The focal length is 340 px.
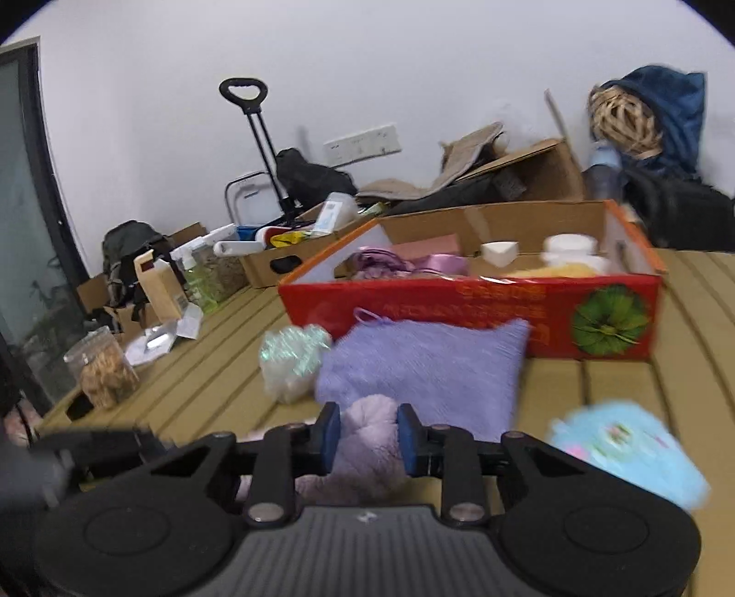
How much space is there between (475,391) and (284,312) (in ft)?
1.081

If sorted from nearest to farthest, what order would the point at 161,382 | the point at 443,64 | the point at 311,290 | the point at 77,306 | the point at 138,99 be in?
the point at 311,290, the point at 161,382, the point at 443,64, the point at 138,99, the point at 77,306

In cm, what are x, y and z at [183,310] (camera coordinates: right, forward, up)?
(-36.2, 60.0, 4.1)

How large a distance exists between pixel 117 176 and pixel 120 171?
0.197 ft

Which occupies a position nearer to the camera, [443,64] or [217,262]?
[217,262]

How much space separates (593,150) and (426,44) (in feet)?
1.985

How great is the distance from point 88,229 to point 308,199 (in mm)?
1460

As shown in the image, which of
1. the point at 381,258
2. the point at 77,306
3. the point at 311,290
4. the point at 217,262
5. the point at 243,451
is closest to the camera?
the point at 243,451

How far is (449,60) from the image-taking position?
72.2 cm

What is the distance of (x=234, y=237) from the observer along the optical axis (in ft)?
2.002

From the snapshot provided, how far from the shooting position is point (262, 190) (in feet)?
3.928

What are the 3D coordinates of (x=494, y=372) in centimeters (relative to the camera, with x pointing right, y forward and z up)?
(7.6, 19.7, -2.5)

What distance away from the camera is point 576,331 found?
0.673 feet

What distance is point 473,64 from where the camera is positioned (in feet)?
2.309

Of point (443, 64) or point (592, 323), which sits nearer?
point (592, 323)

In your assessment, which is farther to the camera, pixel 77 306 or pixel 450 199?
pixel 77 306

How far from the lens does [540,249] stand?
387mm

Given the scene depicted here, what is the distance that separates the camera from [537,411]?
7.67 inches

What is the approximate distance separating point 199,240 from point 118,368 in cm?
29.4

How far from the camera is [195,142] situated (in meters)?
1.163

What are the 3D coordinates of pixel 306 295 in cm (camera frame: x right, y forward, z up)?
(-5.6, 30.4, 3.2)

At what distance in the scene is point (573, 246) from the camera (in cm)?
30.9

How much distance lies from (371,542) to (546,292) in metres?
0.200
